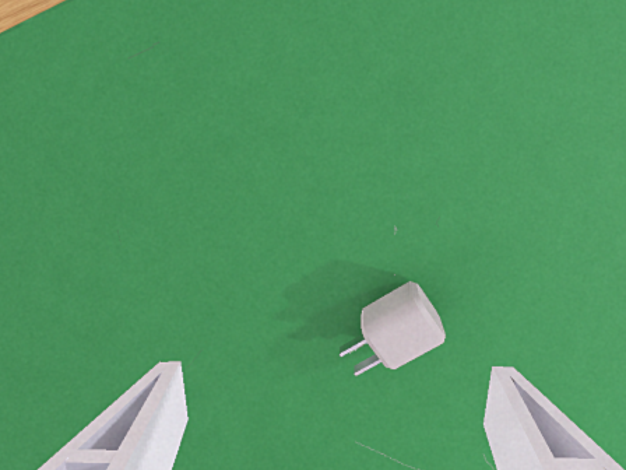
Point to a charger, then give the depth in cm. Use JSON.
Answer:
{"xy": [397, 329], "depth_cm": 23.4}

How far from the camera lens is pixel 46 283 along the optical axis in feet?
0.882

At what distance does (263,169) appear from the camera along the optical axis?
0.241m

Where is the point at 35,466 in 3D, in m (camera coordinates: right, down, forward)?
(-0.160, 0.134, 0.311)

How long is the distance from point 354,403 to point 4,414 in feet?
0.638

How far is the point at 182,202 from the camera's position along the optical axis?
24.9 centimetres

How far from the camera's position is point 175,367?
104 mm

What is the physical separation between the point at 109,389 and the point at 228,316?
8.2cm

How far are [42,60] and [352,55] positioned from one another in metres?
0.134

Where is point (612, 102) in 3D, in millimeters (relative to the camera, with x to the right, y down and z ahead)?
(129, -57, 221)

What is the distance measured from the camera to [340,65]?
0.223m

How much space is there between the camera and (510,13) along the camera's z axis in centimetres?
21.2

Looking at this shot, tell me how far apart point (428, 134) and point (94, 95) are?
149mm

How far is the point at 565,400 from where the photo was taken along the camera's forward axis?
274 millimetres

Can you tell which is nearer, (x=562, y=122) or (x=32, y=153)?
(x=562, y=122)

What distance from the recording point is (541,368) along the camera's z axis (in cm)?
26.8

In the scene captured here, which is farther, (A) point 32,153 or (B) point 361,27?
(A) point 32,153
